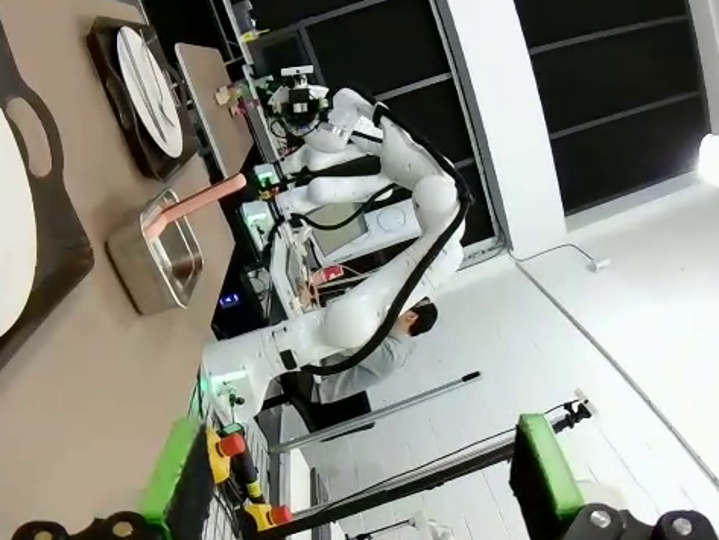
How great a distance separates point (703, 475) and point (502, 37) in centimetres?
397.7

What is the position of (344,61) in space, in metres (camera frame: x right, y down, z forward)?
(-0.139, -1.926, 4.873)

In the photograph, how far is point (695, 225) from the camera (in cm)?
455.2

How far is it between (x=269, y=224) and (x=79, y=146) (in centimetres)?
167.7

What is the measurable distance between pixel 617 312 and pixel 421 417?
1721 millimetres

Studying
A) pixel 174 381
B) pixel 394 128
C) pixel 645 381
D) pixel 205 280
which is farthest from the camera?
pixel 645 381

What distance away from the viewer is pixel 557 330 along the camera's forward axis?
4.065 metres

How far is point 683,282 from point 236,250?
11.638 ft

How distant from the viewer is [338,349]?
117.7 centimetres

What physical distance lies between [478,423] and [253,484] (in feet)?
8.840

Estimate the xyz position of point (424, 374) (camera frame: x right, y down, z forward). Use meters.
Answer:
(0.507, 0.812, 4.214)

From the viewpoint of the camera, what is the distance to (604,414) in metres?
3.097

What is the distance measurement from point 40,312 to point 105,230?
228 millimetres

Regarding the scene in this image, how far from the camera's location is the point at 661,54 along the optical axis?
4.976 meters

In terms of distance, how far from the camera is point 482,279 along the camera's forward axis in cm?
526.4

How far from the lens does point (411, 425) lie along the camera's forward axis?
12.295ft

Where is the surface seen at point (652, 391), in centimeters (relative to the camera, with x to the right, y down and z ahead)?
(184.0, 75.8, 307.8)

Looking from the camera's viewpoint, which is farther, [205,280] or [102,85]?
[205,280]

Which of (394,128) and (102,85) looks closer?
(102,85)

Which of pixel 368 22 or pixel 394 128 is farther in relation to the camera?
pixel 368 22

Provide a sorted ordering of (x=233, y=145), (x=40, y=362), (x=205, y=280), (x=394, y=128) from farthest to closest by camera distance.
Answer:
(x=233, y=145)
(x=394, y=128)
(x=205, y=280)
(x=40, y=362)

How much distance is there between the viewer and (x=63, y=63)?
0.605 m

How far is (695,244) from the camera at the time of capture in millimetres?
4303
